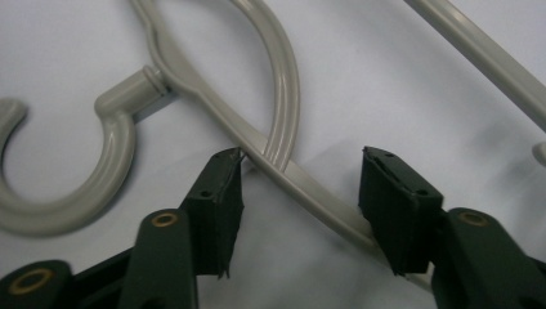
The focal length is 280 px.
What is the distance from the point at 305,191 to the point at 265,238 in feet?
0.09

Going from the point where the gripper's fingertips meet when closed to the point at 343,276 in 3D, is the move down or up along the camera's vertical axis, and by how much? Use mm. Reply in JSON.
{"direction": "down", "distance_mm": 37}

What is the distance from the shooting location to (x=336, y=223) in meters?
0.09

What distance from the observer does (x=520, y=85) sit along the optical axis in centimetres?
9.3

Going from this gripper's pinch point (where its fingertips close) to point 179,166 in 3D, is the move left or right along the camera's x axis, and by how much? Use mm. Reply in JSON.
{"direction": "left", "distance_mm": 46}

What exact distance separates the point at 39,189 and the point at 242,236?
83 millimetres

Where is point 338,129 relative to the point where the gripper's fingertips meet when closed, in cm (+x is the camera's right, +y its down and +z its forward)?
(1.7, -1.8, 0.2)

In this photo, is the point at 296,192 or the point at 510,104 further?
the point at 510,104

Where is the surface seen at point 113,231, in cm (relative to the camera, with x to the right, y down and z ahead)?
(-6.1, 2.9, 10.6)

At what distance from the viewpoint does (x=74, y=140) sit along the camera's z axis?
11.6cm

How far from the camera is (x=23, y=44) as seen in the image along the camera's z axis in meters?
0.13

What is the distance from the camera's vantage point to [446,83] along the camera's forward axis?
0.401ft

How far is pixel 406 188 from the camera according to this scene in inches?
2.72

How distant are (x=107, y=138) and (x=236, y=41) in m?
0.07

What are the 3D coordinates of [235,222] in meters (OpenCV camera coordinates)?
(-0.011, 0.020, 0.082)

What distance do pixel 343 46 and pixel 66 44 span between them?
12.8 cm

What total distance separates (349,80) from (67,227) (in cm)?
12.8

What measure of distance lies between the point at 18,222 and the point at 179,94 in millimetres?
78

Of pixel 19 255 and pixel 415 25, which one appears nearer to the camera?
pixel 19 255

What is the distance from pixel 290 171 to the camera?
91mm

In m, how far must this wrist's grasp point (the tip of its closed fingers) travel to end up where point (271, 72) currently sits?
0.05

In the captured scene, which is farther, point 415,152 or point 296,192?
point 415,152

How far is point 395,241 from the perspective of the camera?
0.238ft

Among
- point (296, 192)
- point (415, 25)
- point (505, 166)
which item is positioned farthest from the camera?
point (415, 25)

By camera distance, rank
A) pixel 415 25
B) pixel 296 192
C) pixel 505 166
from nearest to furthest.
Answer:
pixel 296 192 < pixel 505 166 < pixel 415 25

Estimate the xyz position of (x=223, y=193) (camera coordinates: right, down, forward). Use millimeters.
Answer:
(-13, 10, 70)

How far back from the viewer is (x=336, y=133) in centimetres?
11.5
